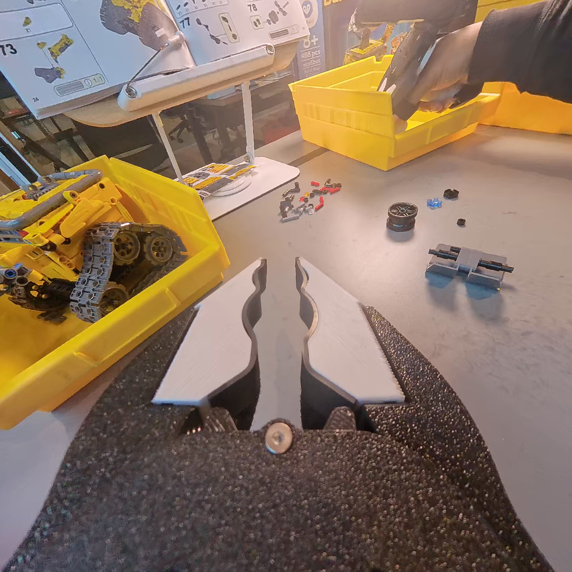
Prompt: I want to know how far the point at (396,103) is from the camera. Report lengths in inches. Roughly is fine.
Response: 13 in.

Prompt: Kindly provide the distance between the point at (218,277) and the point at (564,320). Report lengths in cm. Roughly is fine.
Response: It comes to 29 cm.

